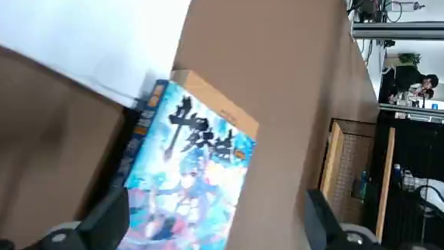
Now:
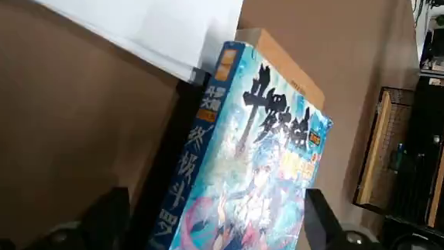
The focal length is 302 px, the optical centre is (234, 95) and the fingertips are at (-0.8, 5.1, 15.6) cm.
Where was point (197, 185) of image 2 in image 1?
[130, 179]
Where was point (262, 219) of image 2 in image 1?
[190, 215]
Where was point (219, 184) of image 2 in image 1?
[150, 181]
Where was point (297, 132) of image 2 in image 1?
[221, 148]
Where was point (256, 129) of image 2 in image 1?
[181, 142]
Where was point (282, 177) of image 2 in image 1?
[208, 183]
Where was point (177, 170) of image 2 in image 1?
[117, 169]
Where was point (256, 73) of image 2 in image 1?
[179, 101]
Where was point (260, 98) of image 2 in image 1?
[184, 119]
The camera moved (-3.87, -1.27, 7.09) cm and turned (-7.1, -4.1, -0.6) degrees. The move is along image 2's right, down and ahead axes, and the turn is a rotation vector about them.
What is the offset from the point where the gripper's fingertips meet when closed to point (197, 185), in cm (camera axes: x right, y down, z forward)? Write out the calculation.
Match in image 1: (130, 179)
Lens distortion: small
Without the rotation = (130, 179) rotated by (7.1, 4.1, 0.6) degrees = (155, 138)
Shift in y = 138 - 185 = -47 px
Pixels from centre = 138 - 95 = 43 px
Depth = (focal length * move down - pixels from centre * move ahead) / shift = (302 * (-1.27) - 43 * 7.09) / (-47) = (-383.54 - 304.87) / (-47) = -688.41 / (-47) = 14.6 cm
Right of the camera = (x - centre x) * depth / focal length = (197 - 234) * 14.6 / 302 = -1.8 cm
Down from the camera = (y - centre y) * depth / focal length = (185 - 95) * 14.6 / 302 = 4.4 cm
From the fingertips = (right, down, depth) - fingertips = (-1.8, 4.4, 14.6) - (-0.8, 5.1, 15.6) = (-1.0, -0.7, -1.0) cm
Would the fingertips close on that exact spot? yes
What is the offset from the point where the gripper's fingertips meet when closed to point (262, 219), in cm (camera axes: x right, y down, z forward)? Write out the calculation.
Match in image 1: (190, 215)
Lens distortion: small
Without the rotation = (190, 215) rotated by (7.1, 4.1, 0.6) degrees = (212, 172)
Shift in x = 212 - 262 = -50 px
Pixels from centre = 212 - 234 = -22 px
Depth = (focal length * move right - pixels from centre * move ahead) / shift = (302 * (-3.87) - (-22) * 7.09) / (-50) = (-1168.74 - (-155.98)) / (-50) = -1012.76 / (-50) = 20.3 cm
Right of the camera = (x - centre x) * depth / focal length = (262 - 234) * 20.3 / 302 = 1.9 cm
Down from the camera = (y - centre y) * depth / focal length = (219 - 95) * 20.3 / 302 = 8.3 cm
From the fingertips = (right, down, depth) - fingertips = (1.9, 8.3, 20.3) - (-0.8, 5.1, 15.6) = (2.7, 3.2, 4.7) cm
Would the fingertips close on that exact spot? no
